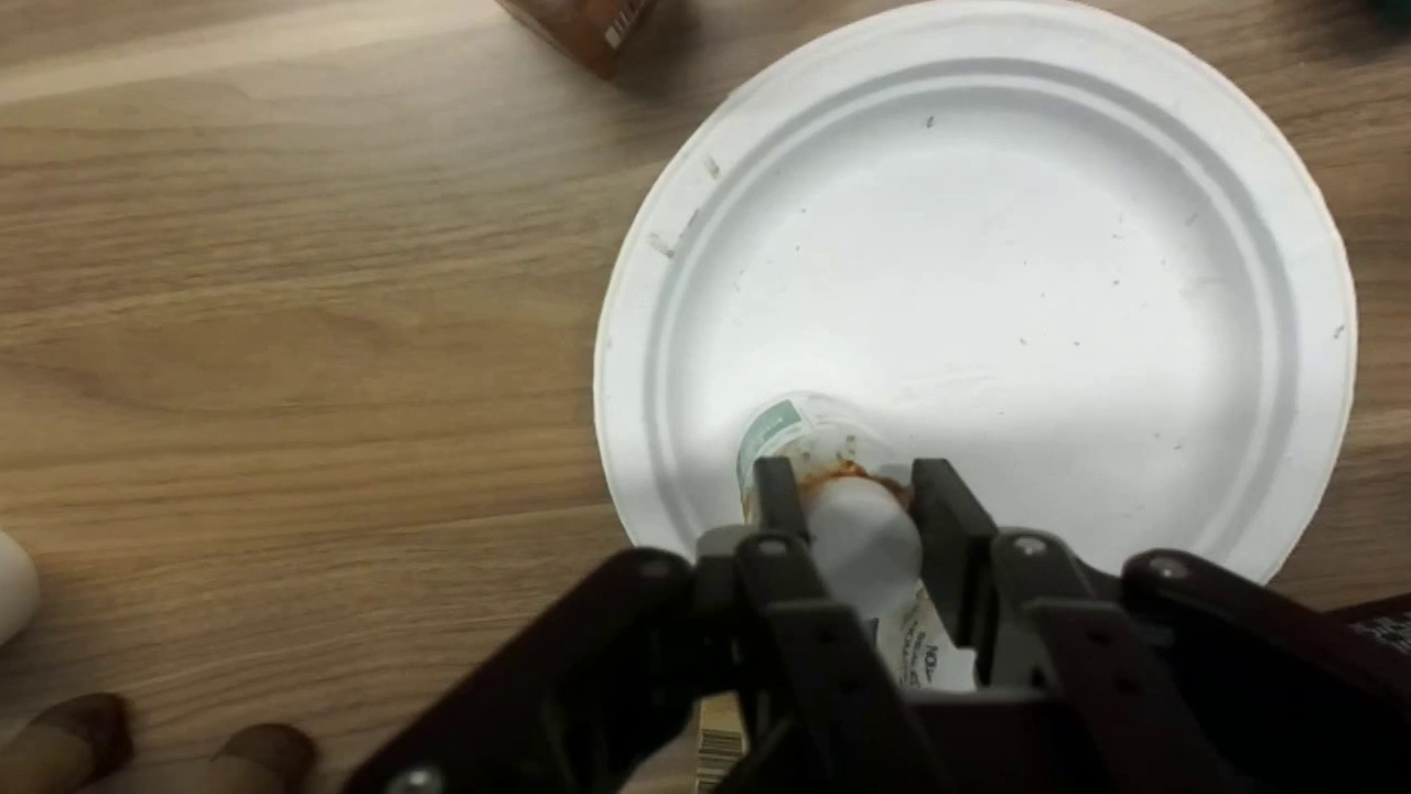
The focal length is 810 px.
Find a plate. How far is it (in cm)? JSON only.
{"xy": [1025, 254], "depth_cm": 24.6}
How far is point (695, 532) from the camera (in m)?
0.256
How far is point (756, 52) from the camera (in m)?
0.238
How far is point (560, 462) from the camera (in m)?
0.268
